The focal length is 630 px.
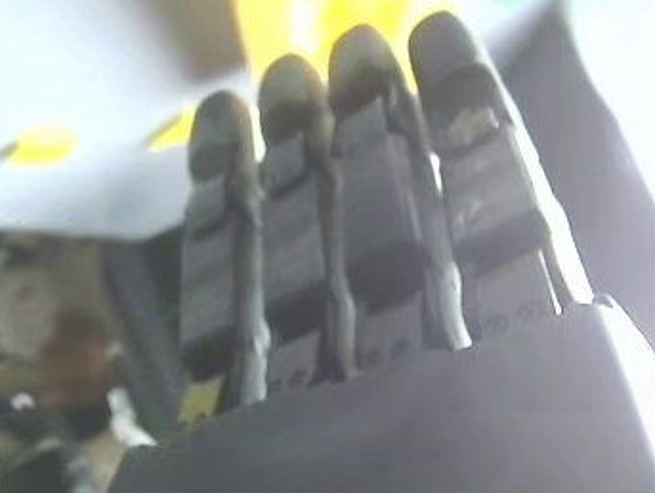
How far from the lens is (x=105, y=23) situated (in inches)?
11.23

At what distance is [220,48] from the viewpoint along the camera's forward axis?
1.190 ft

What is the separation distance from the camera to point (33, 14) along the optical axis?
25.3cm

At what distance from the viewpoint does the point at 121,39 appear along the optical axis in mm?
302

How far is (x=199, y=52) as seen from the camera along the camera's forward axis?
35.6cm

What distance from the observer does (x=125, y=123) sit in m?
0.388

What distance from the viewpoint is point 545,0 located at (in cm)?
56.5

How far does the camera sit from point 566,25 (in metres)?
0.609

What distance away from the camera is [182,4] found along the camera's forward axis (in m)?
0.302
